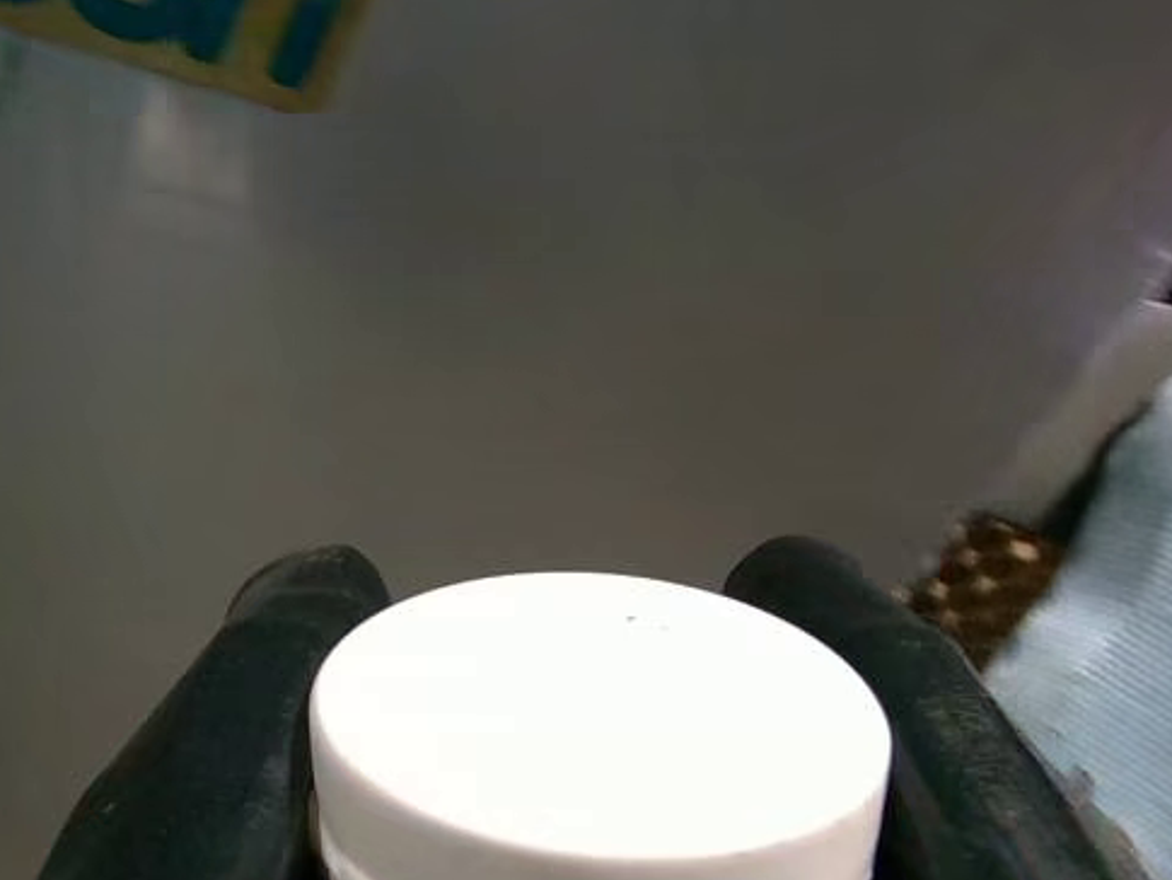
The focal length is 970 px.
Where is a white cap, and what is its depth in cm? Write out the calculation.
Position in the image: (602, 786)
Opposite edges: (322, 843), (873, 843)
Size in pixels = 873 - 322 = 551 px
Actual size ≈ 3.3 cm
Distance from the camera = focal length · actual size / size in pixels = 970 · 3.3 / 551 = 5.8 cm
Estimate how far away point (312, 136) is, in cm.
17.2
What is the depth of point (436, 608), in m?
0.077
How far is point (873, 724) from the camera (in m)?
0.062
